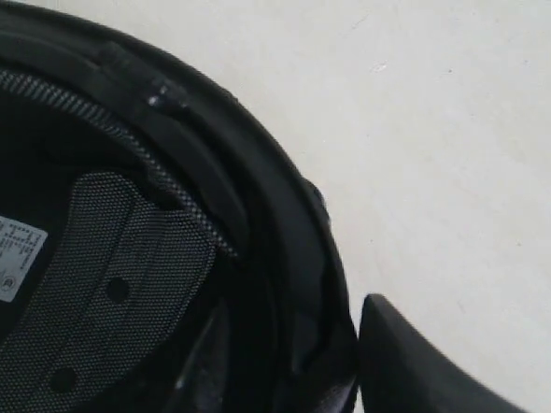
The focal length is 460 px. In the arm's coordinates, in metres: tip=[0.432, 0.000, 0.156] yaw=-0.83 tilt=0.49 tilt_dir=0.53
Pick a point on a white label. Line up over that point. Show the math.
White label: pixel (18, 258)
Going straight down, the gripper lands at: (260, 287)
Offset right in the picture ≈ -0.120 m
Offset up in the picture ≈ 0.015 m
Picture right, in the arm's axes = (cos(yaw), sin(yaw)) = (cos(-0.83), sin(-0.83)) = (0.675, -0.738)
Picture up, in the arm's axes = (-sin(yaw), cos(yaw)) = (0.738, 0.675)
Move = offset right * picture right + offset up * picture up = -0.120 * (0.675, -0.738) + 0.015 * (0.738, 0.675) = (-0.070, 0.099) m
Target = tip + move = (0.432, 0.000) + (-0.070, 0.099) = (0.362, 0.099) m
Length of the move = sqrt((-0.070)^2 + 0.099^2) = 0.121 m
Already lined up (within 0.02 m)? 0.121 >= 0.02, so no
